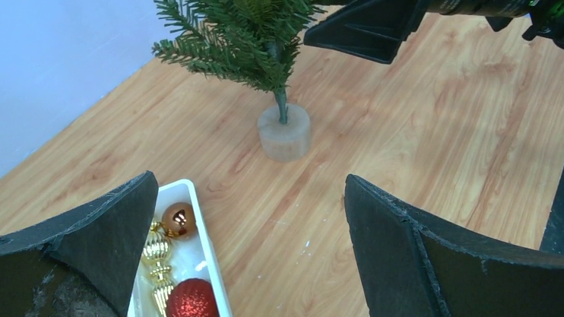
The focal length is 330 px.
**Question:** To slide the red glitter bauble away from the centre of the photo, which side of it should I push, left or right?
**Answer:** right

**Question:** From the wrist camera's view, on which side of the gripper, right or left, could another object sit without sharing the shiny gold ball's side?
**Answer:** right

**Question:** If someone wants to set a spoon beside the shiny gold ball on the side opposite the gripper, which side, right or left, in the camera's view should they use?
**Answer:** left

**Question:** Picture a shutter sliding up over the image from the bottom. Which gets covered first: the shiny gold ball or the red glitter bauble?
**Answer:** the red glitter bauble

